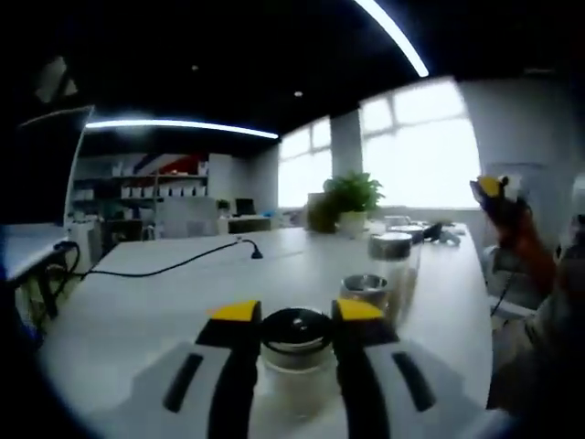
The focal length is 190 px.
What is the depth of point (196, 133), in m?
4.338
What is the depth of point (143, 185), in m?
3.864
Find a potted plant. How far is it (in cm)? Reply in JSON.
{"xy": [354, 194], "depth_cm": 104.3}
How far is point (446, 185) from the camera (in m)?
1.862
